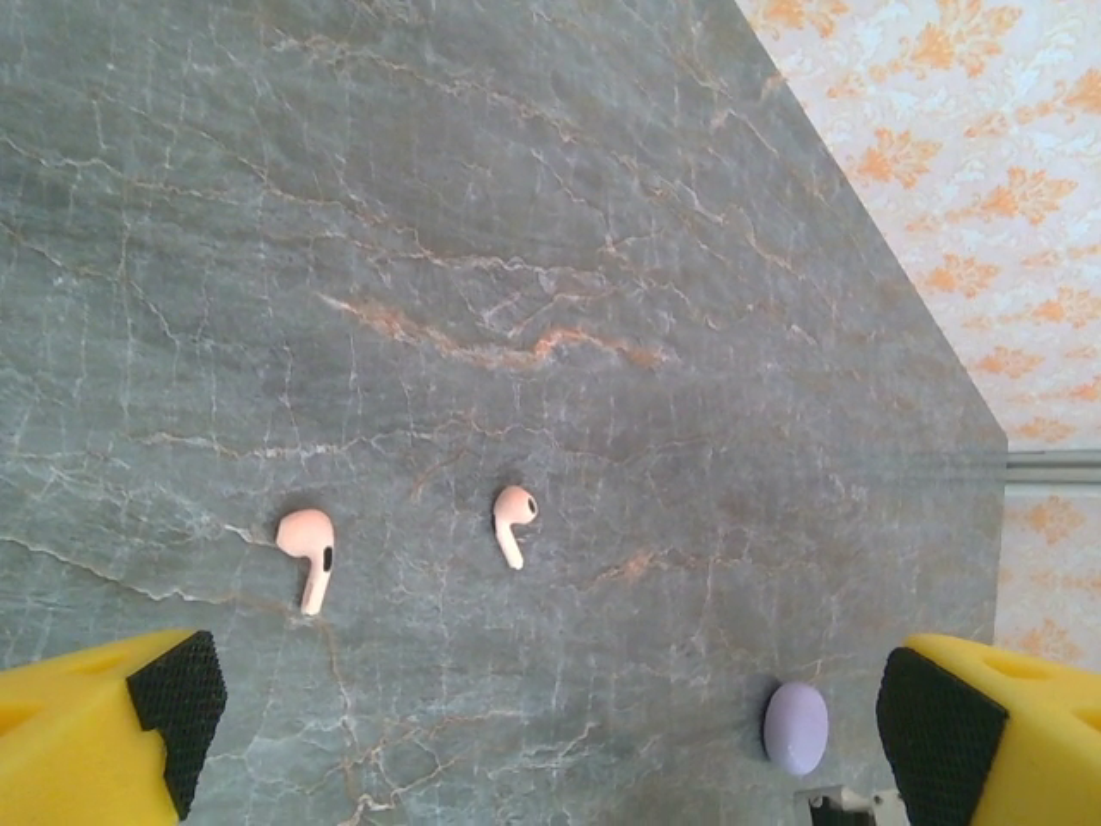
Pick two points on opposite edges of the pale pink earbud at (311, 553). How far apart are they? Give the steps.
Physical size ≈ 2.5 cm
Opposite edges: (295, 511), (324, 588)
Apparent size = √((324 - 295)² + (588 - 511)²) = 82 px
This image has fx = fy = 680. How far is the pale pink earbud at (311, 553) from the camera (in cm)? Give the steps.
Depth = focal length × physical size / apparent size = 680 × 2.5 / 82 = 20.7 cm
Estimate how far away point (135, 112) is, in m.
0.189
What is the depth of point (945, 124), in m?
0.444
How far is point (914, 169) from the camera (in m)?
0.483
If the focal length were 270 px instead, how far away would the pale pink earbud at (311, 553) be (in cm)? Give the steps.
Depth = focal length × physical size / apparent size = 270 × 2.5 / 82 = 8.2 cm
